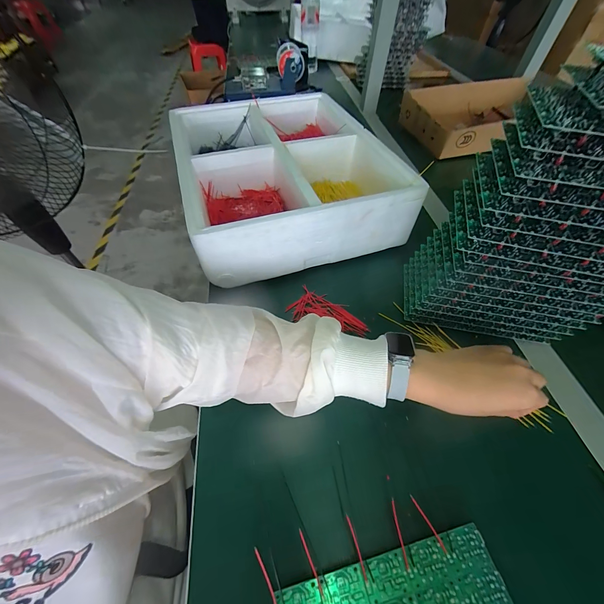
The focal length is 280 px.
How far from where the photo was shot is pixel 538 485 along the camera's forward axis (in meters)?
0.27

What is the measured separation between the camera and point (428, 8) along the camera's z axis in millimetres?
822

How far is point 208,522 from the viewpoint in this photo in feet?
0.83

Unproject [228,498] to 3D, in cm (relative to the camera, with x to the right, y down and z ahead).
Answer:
(-6.9, 18.7, 26.2)

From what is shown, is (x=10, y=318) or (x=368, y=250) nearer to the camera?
(x=10, y=318)

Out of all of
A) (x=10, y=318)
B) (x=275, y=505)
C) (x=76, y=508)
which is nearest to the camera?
(x=10, y=318)

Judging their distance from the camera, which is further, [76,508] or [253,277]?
[253,277]

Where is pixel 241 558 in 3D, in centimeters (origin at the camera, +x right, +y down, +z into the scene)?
(-5.2, 22.2, 23.9)

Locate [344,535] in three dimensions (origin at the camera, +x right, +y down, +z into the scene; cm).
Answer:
(3.7, 20.5, 24.3)

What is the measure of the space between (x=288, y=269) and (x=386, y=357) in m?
0.20

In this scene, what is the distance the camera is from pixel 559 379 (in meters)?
0.33

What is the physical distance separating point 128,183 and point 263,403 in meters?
2.21

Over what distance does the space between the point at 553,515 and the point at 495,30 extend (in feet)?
7.11

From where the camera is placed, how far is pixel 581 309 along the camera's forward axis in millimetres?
288

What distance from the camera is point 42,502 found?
0.16 metres

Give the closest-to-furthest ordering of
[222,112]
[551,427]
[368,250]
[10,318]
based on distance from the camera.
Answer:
[10,318] → [551,427] → [368,250] → [222,112]

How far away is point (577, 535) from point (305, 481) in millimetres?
245

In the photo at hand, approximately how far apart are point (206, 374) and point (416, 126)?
2.537ft

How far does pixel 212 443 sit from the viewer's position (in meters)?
0.28

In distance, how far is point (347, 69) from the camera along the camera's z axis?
104.7cm

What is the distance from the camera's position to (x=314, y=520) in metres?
0.25

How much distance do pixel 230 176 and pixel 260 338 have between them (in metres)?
0.31

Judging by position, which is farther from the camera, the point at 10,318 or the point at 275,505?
the point at 275,505
